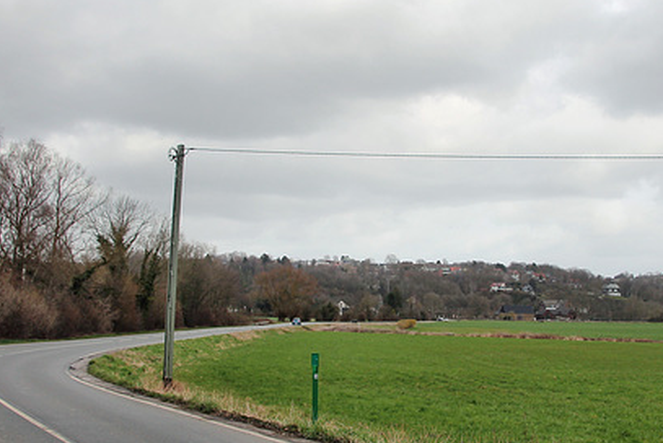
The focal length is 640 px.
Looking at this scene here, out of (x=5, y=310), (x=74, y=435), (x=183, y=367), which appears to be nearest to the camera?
(x=74, y=435)

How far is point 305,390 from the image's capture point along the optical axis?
24.9 m

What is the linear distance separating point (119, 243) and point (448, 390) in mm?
46026

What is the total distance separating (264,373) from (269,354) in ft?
38.9

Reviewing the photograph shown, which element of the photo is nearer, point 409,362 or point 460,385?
point 460,385

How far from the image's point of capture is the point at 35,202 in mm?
53199

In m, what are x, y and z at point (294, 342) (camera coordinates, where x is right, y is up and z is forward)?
(-3.13, -10.50, 55.33)

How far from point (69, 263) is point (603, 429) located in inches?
1980

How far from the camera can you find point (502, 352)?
47.8 m

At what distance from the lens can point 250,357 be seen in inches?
1570

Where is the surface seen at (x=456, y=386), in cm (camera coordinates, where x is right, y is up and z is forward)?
(535, -706, 2663)

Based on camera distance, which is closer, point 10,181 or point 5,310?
point 5,310

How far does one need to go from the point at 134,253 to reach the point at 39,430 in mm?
64330

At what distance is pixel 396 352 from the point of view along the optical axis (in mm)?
46935

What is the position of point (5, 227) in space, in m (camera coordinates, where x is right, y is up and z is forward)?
(-24.81, -0.55, 52.03)

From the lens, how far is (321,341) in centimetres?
5906

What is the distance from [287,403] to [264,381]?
7.03 metres

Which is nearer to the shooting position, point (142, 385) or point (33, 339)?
point (142, 385)

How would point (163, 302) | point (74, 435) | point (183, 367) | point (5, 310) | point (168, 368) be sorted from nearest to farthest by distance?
point (74, 435) → point (168, 368) → point (183, 367) → point (5, 310) → point (163, 302)

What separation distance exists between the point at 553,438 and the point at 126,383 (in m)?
13.3

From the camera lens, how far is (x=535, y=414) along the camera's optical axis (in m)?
18.7

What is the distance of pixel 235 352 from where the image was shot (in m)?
43.7

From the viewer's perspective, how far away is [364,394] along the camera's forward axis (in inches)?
927
